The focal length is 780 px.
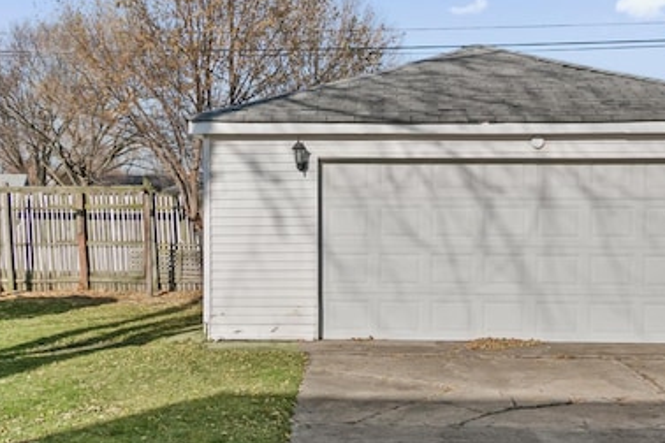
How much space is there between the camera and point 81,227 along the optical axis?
43.2 ft

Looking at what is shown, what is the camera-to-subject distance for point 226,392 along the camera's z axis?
20.0ft

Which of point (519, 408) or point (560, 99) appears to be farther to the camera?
point (560, 99)

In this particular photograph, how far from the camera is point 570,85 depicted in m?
9.25

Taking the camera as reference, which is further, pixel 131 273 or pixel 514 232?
pixel 131 273

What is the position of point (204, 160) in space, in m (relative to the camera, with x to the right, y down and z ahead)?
(-1.38, -0.66, 8.49)

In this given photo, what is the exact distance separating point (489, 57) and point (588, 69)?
1311 millimetres

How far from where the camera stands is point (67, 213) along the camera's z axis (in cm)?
1313

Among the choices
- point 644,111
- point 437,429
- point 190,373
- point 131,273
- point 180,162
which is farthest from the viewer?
point 180,162

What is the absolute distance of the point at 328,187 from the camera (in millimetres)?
8651

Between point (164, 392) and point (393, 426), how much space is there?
1.94 meters

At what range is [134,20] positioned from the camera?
572 inches

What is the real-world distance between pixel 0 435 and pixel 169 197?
842cm

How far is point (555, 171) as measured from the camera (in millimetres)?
8570

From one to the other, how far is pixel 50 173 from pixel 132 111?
1952 cm

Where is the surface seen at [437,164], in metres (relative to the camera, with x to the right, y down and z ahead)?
(1.15, -0.63, 8.62)

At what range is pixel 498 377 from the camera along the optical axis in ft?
22.5

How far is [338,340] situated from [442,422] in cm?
332

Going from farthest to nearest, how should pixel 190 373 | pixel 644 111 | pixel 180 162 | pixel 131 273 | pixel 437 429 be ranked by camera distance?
pixel 180 162, pixel 131 273, pixel 644 111, pixel 190 373, pixel 437 429

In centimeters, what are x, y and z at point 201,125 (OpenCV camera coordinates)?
(-141, -103, 844)

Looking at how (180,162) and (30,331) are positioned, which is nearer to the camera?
(30,331)

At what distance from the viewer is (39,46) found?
26.5 metres

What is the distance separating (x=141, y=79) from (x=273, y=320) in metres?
7.91
